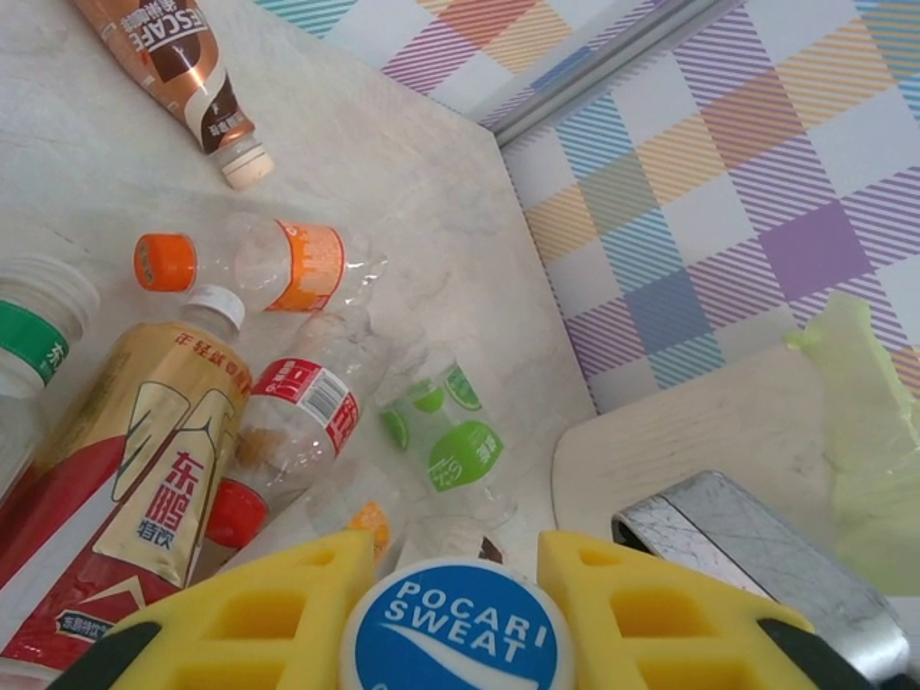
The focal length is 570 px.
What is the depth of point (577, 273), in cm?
79.7
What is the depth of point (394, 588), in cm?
7.5
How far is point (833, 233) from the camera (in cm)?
62.3
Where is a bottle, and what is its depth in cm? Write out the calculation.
Location: (285, 266)
Opposite edges: (139, 243), (371, 283)
Size in pixels = √((371 - 139)² + (283 - 243)²) = 235 px
Real size ≈ 14.4 cm
Distance = focal length · real size / size in pixels = 570 · 14.4 / 235 = 34.9 cm
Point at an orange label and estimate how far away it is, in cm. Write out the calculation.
Location: (318, 252)
Opposite edges: (304, 311), (311, 226)
Size in pixels = √((311 - 304)² + (311 - 226)²) = 85 px
Real size ≈ 5.3 cm
Distance = focal length · real size / size in pixels = 570 · 5.3 / 85 = 35.5 cm
